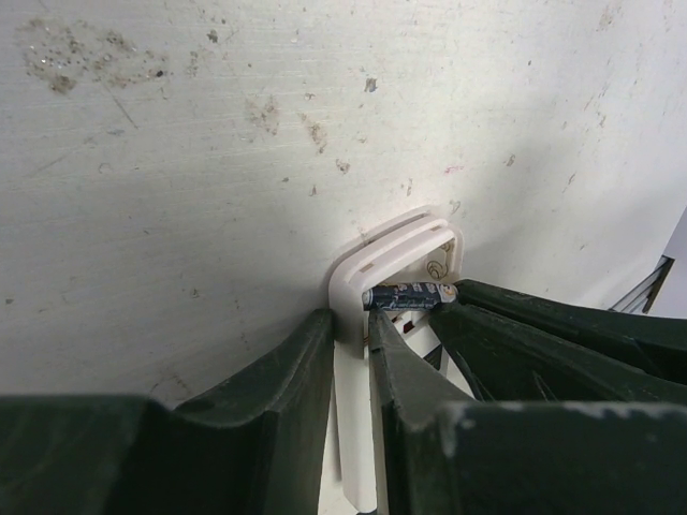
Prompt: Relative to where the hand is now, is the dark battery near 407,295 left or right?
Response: Horizontally, the dark battery near 407,295 is offset from the gripper to the right.

